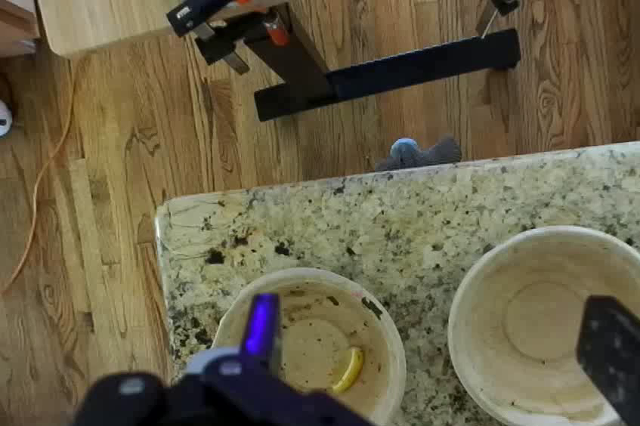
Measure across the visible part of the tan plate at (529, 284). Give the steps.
True span ≈ 20.8 cm
Edge pixels: (495, 416), (615, 238)
Span in the image = √((615 − 495)² + (416 − 238)²) = 215 px
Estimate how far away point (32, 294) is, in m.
2.005
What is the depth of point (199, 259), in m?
0.643
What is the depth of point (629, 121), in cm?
151.3
